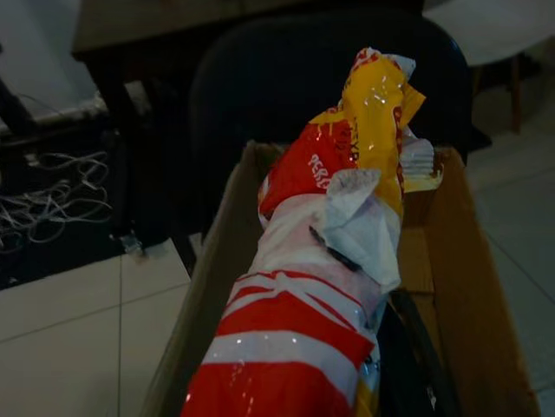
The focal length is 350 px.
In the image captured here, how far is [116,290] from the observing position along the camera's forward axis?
1019 millimetres

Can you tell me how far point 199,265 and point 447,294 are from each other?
1.048 feet

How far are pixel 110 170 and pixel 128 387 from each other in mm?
827

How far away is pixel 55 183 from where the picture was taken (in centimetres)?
132.4

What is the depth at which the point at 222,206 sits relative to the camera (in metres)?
0.436

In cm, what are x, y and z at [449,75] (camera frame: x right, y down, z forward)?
(23.3, -17.6, 48.4)

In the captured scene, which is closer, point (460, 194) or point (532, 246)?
point (460, 194)

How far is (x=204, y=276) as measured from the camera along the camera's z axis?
0.373 m

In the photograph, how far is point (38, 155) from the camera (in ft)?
4.606

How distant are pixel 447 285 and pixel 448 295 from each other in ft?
0.052

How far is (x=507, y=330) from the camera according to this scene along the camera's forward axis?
1.001 ft

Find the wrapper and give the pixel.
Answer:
[321, 261]

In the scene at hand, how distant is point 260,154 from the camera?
0.533m

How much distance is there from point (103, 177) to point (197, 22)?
0.942 m

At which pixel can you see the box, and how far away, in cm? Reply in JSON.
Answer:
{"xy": [473, 287], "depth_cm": 38.4}

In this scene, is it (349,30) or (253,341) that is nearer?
(253,341)

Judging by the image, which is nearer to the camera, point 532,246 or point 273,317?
point 273,317

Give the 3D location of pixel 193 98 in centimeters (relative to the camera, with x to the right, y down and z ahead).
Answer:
(-12.9, -15.5, 51.9)

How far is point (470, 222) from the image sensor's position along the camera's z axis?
0.407 metres
